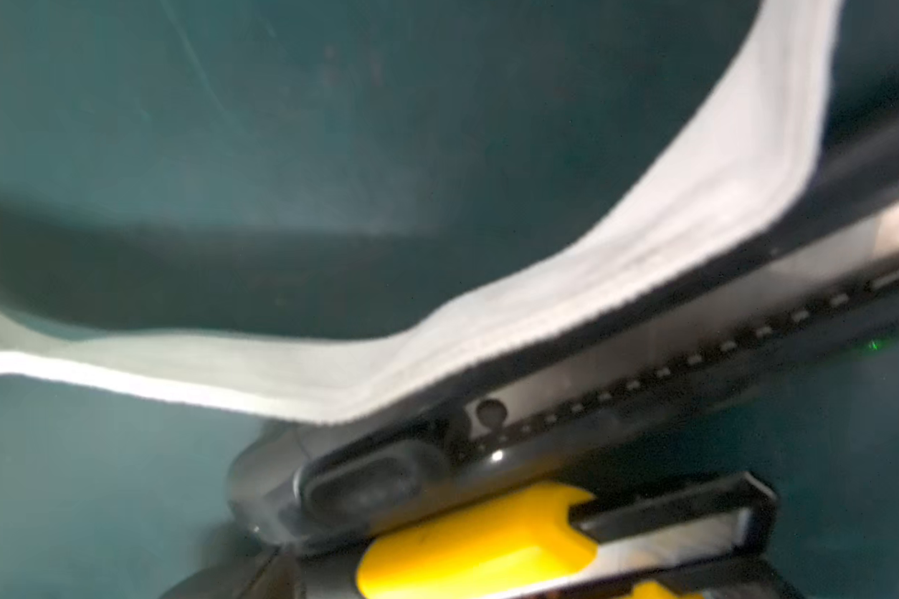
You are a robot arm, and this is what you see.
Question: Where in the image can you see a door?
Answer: I can't tell, because I don't see any door.

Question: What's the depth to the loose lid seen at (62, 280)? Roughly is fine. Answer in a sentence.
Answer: I don't see the loose lid anywhere in the frame.

